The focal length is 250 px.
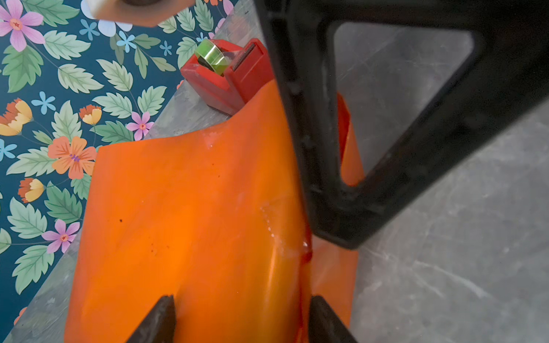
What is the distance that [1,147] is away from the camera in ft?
1.122

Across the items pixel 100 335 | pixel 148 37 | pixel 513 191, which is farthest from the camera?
pixel 148 37

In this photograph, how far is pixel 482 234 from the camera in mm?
127

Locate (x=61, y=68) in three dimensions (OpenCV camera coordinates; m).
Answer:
(-0.370, -0.168, 0.386)

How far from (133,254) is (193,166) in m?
0.055

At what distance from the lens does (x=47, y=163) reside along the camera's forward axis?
384 millimetres

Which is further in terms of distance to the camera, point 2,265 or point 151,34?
point 151,34

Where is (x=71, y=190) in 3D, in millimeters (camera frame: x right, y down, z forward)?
(-371, 32, 412)

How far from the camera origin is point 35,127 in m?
0.368

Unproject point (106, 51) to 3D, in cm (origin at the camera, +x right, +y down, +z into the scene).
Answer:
(-32.0, -21.3, 43.1)

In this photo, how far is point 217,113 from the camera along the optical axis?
33.8 cm

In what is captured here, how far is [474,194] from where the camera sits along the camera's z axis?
0.137 m

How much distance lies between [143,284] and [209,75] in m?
0.215

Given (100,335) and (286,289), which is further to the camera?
(100,335)

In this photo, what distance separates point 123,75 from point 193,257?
490 mm

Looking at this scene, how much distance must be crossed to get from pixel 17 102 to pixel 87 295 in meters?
0.417

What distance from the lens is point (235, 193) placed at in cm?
10.6

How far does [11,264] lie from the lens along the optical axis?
36.5 cm

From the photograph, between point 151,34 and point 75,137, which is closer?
point 75,137

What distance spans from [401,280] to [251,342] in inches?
3.43

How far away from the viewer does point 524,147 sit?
0.451 ft

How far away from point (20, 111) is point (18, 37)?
10.9cm

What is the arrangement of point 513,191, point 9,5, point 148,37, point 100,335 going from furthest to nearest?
point 148,37 > point 9,5 > point 513,191 > point 100,335
